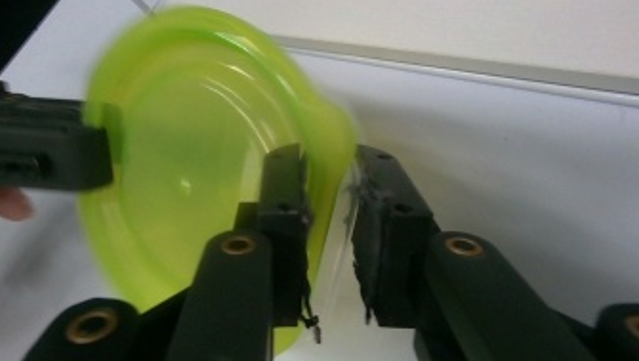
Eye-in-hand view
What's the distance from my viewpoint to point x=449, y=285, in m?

0.063m

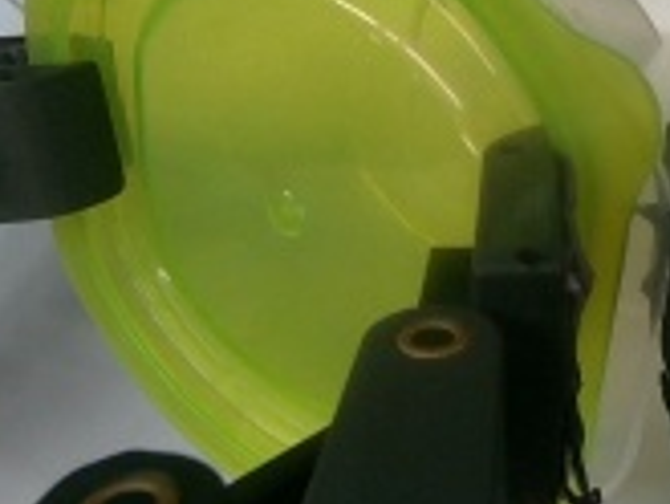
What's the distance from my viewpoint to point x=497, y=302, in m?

0.075m

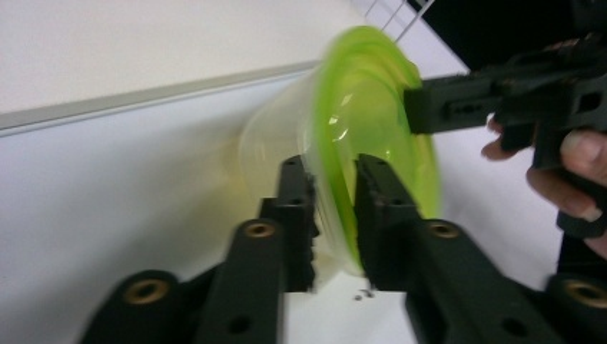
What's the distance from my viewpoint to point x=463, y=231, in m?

0.070m

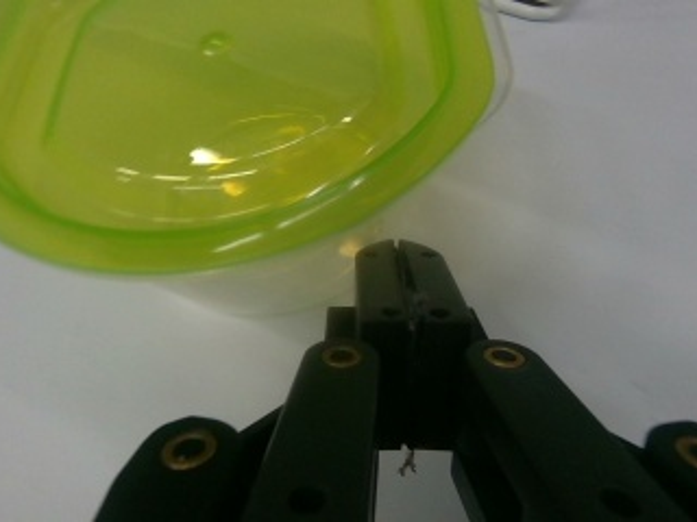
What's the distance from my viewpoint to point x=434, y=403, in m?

0.077m

